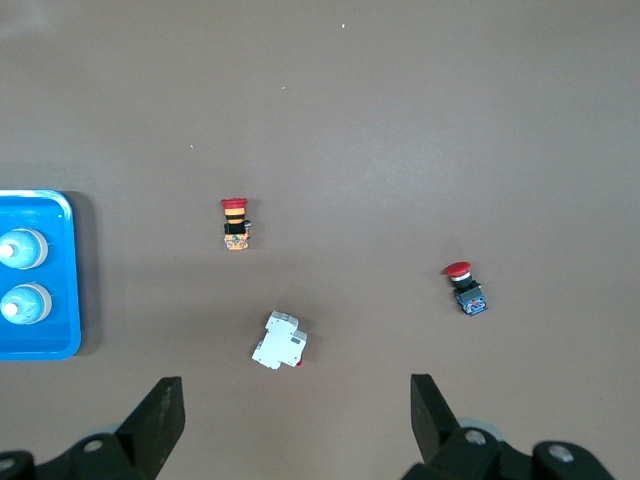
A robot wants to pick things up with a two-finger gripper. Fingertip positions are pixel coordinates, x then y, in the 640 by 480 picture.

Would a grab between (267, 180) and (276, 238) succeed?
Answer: No

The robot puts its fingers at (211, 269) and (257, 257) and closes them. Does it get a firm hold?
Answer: No

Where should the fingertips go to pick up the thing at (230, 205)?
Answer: [[221, 224], [258, 222]]

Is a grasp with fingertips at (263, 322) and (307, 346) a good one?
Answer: Yes

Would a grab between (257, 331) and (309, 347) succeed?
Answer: Yes

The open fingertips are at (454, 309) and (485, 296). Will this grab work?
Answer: Yes

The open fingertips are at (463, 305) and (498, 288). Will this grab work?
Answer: No

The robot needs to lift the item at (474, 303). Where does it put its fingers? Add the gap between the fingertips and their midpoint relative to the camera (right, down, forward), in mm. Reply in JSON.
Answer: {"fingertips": [[447, 294], [481, 280]], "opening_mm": 58, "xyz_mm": [223, 72, 606]}

